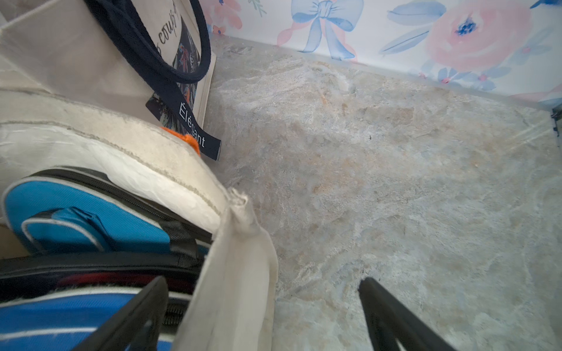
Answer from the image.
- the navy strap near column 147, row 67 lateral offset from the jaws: Left by 12cm.
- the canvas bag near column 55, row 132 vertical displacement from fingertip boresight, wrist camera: Up by 5cm.
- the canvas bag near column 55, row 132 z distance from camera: 14cm.
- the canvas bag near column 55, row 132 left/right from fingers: Left by 15cm.
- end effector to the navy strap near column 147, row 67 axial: 16cm.
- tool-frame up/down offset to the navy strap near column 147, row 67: Up by 9cm.
